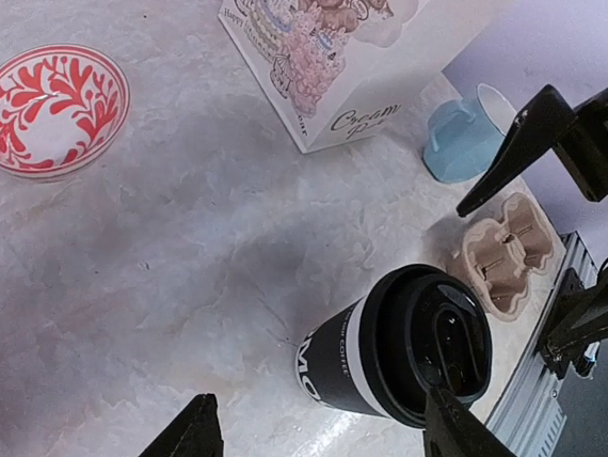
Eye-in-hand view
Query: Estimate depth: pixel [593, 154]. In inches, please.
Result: 6.1in
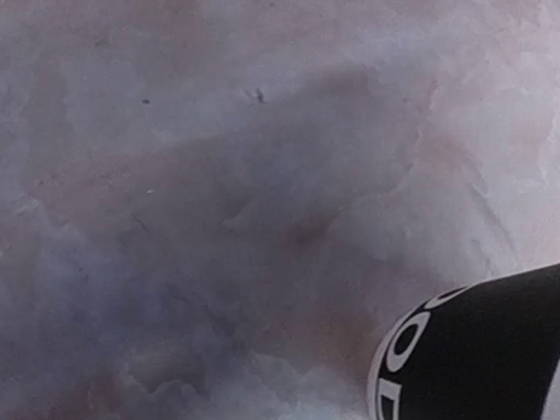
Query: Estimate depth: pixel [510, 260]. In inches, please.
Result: 6.8in
